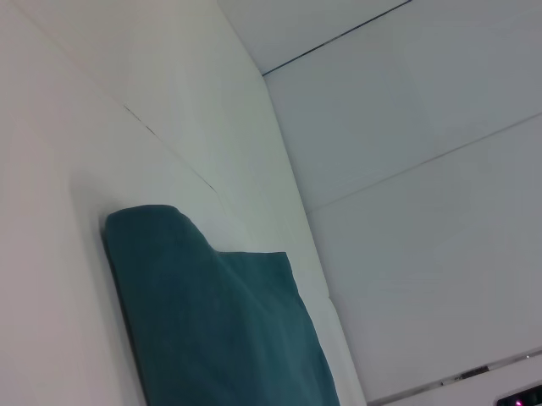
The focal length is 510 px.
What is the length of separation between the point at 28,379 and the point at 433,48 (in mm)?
993

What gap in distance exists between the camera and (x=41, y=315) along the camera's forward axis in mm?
248

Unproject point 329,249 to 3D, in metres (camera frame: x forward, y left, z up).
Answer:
(0.983, -0.122, -0.082)

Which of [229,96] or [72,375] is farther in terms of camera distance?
[229,96]

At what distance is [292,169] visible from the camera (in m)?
1.084

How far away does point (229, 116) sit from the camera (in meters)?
0.763

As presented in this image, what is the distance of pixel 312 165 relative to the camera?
3.503ft

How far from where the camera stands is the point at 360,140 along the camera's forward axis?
1.036 m

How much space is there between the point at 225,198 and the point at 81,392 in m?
0.354

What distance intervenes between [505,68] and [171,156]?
0.730 meters

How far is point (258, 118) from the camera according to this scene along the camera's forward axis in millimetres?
962

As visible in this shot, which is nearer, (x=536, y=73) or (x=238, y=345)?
(x=238, y=345)

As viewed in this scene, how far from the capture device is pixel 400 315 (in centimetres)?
87.9

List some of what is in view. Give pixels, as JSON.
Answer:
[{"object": "shirt", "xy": [211, 321]}]

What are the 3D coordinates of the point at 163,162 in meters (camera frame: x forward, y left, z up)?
(0.463, 0.091, 0.039)

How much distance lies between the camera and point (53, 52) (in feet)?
1.182

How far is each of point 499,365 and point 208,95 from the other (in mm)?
587
